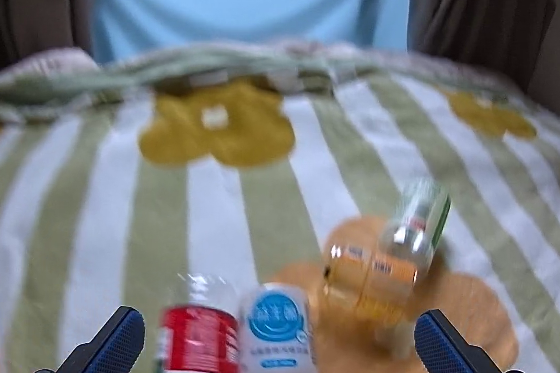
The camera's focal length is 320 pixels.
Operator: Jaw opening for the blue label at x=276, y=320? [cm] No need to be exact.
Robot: Around 4 centimetres
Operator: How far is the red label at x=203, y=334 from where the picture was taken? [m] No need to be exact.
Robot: Around 0.22 metres
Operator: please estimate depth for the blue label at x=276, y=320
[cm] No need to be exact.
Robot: Around 23 centimetres
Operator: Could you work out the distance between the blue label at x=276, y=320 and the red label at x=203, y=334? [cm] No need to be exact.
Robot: Around 5 centimetres
